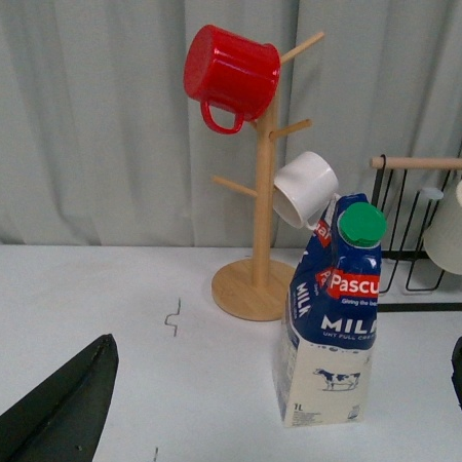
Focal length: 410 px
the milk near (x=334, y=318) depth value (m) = 0.288
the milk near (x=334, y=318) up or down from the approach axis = down
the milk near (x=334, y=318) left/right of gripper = right
